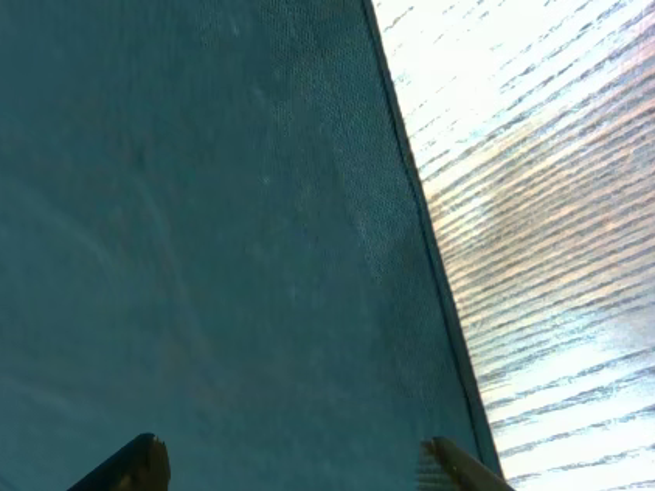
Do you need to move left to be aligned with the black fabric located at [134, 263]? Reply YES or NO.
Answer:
YES.
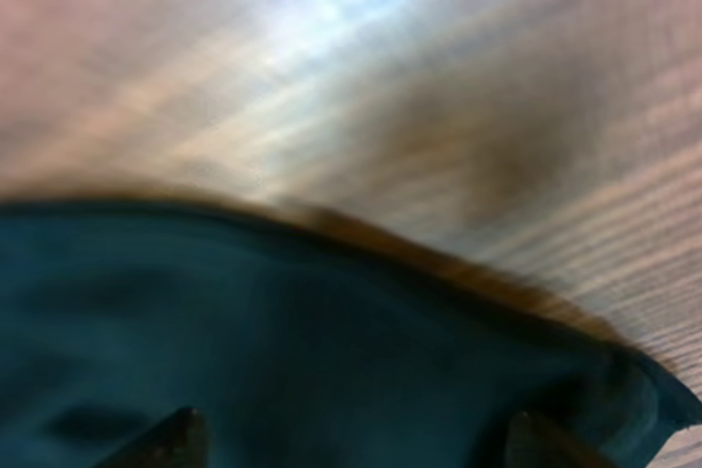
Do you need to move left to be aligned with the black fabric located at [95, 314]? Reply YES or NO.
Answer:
YES.
